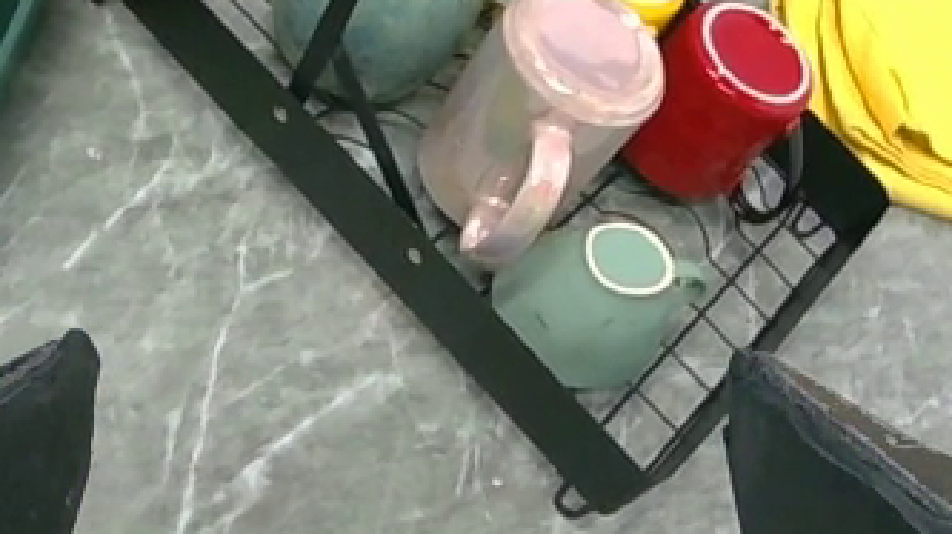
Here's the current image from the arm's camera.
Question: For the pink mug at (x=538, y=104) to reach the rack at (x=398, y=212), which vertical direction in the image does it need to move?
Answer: down

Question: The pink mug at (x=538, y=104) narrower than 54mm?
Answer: nope

